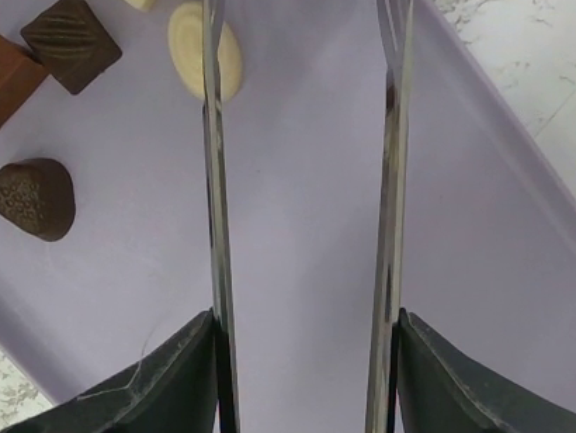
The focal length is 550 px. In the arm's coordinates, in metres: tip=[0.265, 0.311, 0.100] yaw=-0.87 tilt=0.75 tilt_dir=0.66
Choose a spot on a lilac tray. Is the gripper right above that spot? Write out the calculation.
Lilac tray: pixel (507, 269)
Spot straight below the gripper: (300, 274)
Offset right in the image ≈ 0.089 m
Offset up in the image ≈ 0.002 m
Image right, in the arm's axes = (cos(yaw), sin(yaw)) = (cos(-0.87), sin(-0.87)) = (0.645, -0.764)
Image up, in the arm's axes = (-sin(yaw), cos(yaw)) = (0.764, 0.645)
Move = offset right · image right + offset up · image up = 0.089 · (0.645, -0.764) + 0.002 · (0.764, 0.645) = (0.059, -0.067) m
Target = tip + move = (0.265, 0.311) + (0.059, -0.067) = (0.324, 0.244) m
Length of the move = √(0.059² + (-0.067)²) = 0.089 m
Lined up (within 0.02 m)? 0.089 ≥ 0.02, so no
